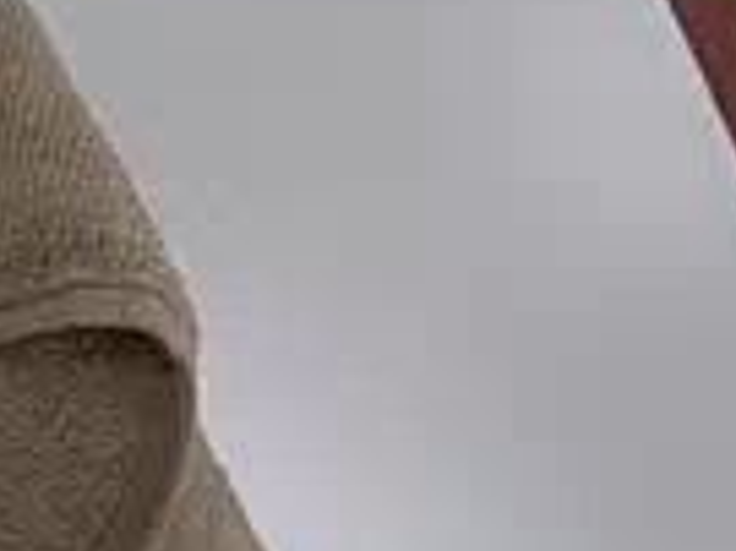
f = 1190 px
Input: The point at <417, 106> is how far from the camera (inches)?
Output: 14.5 inches
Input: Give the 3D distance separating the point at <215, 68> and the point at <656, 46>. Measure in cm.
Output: 23.6 centimeters
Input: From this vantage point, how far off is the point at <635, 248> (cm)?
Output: 44.7 centimeters
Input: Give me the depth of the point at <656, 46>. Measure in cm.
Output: 49.0 centimeters
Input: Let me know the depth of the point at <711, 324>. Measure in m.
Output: 0.478 meters
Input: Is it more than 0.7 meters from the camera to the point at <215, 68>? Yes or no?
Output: no
